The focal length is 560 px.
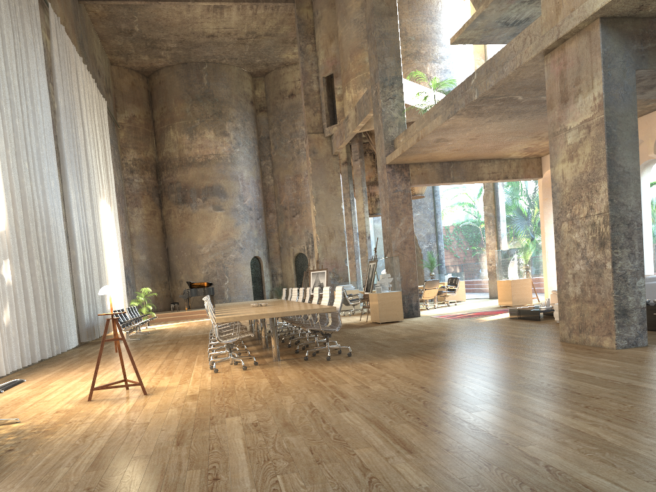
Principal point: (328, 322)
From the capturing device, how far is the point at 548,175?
1476cm

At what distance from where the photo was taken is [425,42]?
55.0 ft

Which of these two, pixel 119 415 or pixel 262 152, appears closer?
pixel 119 415

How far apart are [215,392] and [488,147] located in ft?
31.7

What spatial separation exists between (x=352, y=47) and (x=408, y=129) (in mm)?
6394

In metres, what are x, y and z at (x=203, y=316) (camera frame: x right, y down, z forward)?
(-5.30, -0.25, 23.97)

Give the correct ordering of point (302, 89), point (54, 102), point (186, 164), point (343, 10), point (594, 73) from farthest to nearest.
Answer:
point (186, 164), point (302, 89), point (343, 10), point (54, 102), point (594, 73)

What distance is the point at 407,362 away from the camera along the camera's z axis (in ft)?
23.3

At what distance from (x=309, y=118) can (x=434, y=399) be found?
17.6 meters

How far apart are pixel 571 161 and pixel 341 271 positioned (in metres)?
14.0

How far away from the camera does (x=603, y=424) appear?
3776 millimetres

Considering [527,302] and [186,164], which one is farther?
[186,164]

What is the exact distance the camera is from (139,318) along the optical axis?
646 inches

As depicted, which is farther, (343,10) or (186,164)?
(186,164)

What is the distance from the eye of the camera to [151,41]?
76.2ft

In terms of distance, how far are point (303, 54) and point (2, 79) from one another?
12.5 m

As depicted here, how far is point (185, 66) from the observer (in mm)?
25713

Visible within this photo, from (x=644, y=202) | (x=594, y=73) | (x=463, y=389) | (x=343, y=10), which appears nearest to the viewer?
(x=463, y=389)

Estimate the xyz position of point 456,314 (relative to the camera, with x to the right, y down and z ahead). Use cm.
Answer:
(321, -20, 1407)

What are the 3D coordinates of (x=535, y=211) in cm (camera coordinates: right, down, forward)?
(1292, -686, 3500)

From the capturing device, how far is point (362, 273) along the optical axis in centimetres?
2040

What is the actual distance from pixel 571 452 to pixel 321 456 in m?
1.50

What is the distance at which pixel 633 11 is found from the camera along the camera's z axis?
637 centimetres
